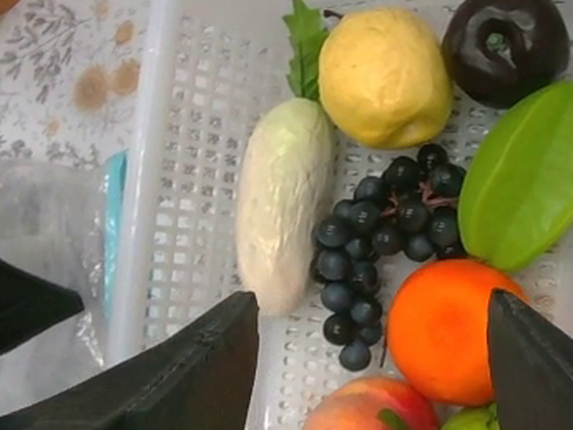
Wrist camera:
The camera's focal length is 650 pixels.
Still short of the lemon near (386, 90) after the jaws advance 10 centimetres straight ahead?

Yes

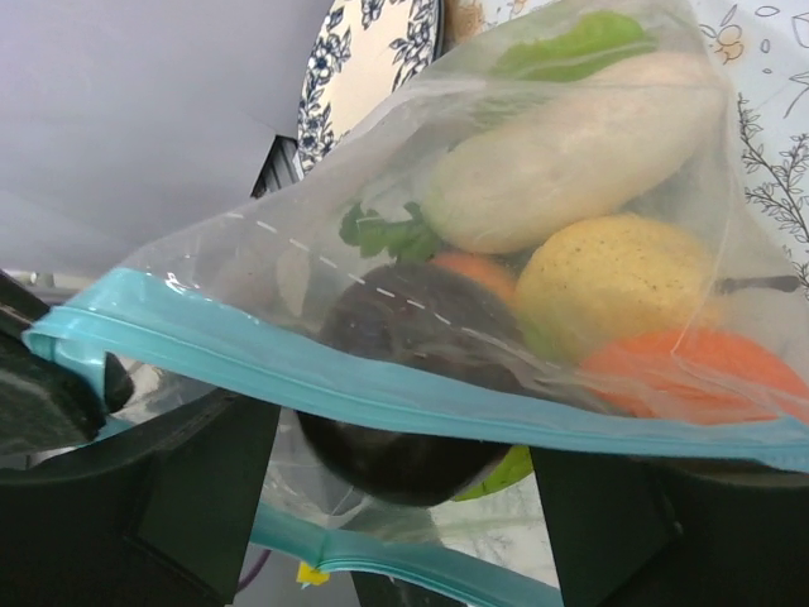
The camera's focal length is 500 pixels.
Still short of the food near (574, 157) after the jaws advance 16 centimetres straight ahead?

No

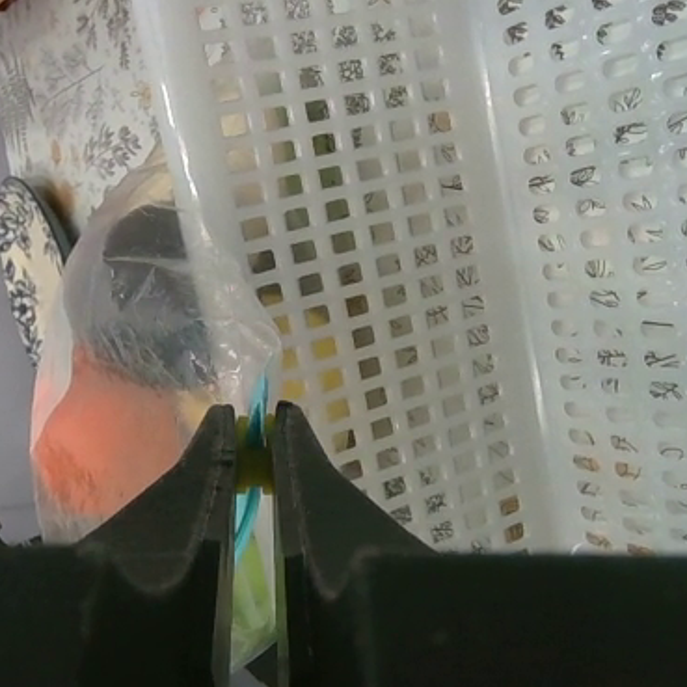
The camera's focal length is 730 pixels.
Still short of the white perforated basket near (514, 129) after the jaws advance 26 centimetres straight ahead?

No

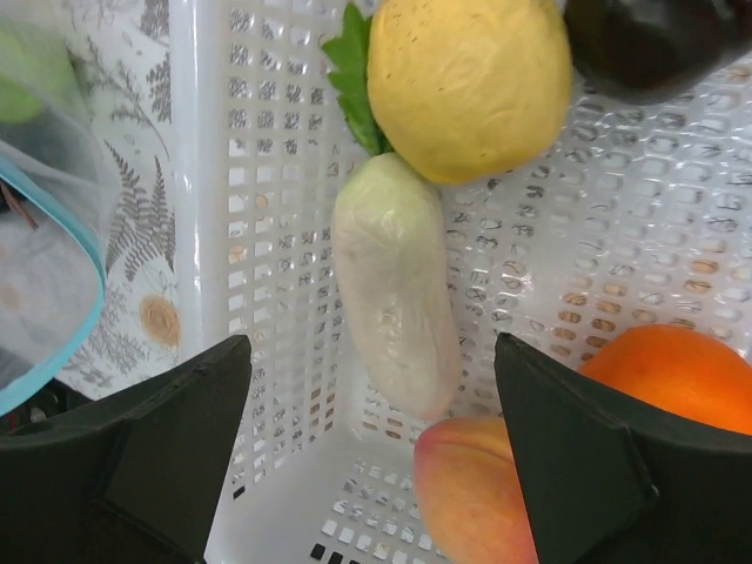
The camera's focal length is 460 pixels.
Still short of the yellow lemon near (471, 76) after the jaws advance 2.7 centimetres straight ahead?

Yes

